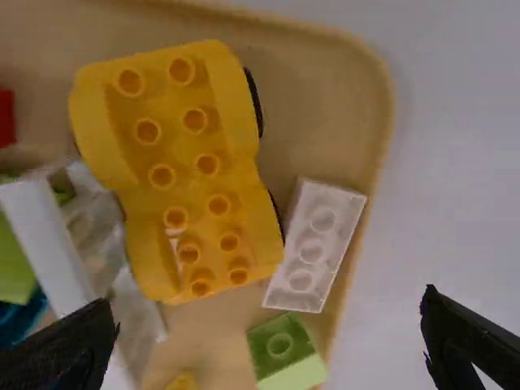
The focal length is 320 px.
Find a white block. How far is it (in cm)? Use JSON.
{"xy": [301, 258], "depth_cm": 15.2}
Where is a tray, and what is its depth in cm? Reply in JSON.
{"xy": [325, 106], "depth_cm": 14.2}
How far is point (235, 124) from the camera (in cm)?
10.7
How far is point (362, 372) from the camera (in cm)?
21.1
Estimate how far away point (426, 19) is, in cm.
14.3
